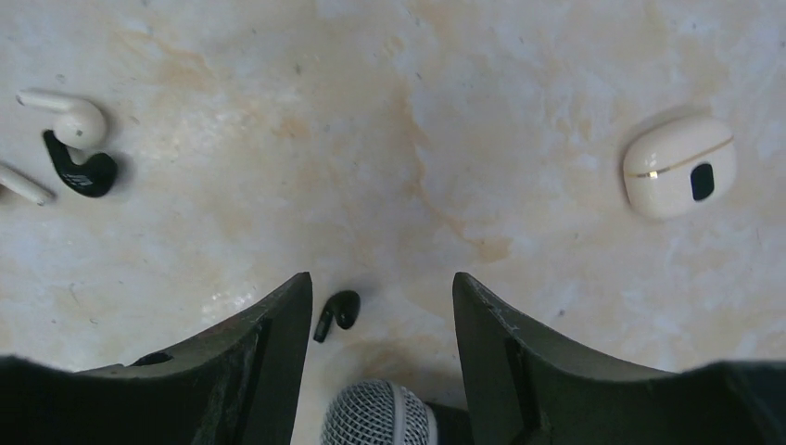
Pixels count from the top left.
If the gripper were to line up with the cream case near 680,158, would it shift left or right?
(1) right
(2) left
Answer: 1
If the gripper were to line up with the black earbud near 342,306, would it shift left or right?
(1) right
(2) left
Answer: 2
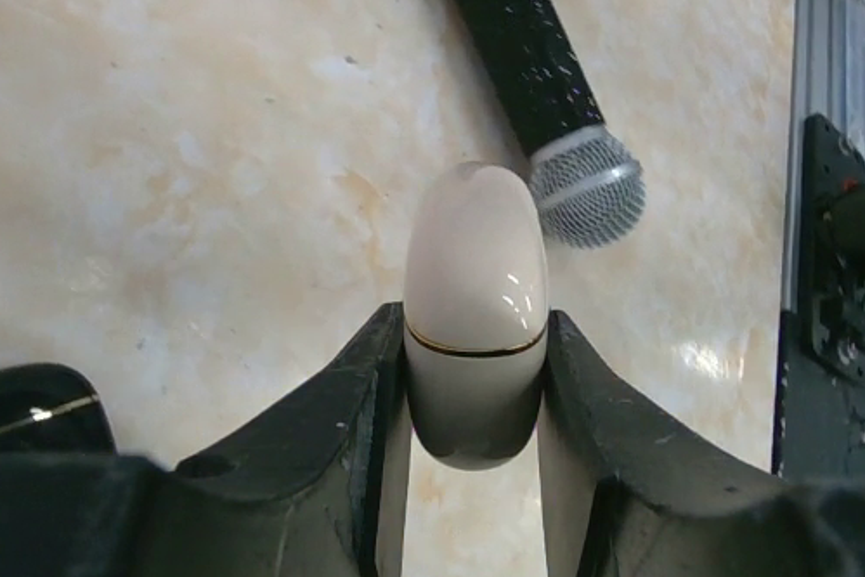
If the gripper were to line up with the black microphone near 590,196, would it shift left or right?
(1) left
(2) right
Answer: 2
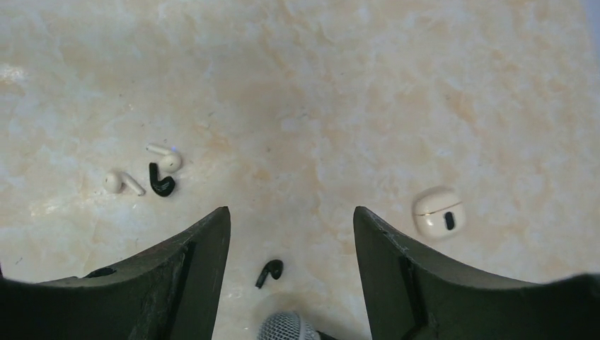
If the gripper were to line up with the black earbud near 163,185, would it shift left or right?
(1) right
(2) left
Answer: 2
